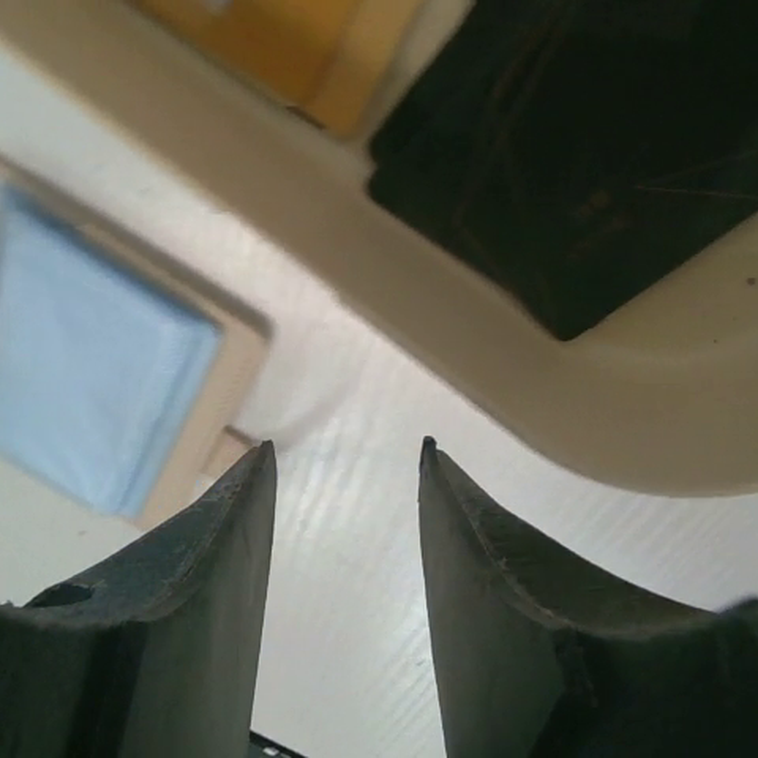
lateral delta fingertips to the flat black card at (687, 141)
=> Right 2.4 in
Forward gap along the approach axis between gripper tips and the flat black card at (687, 141)?
=> 1.1 in
Sideways move to line up with the shallow tan oval tray at (624, 412), please.
=> Right 2.1 in
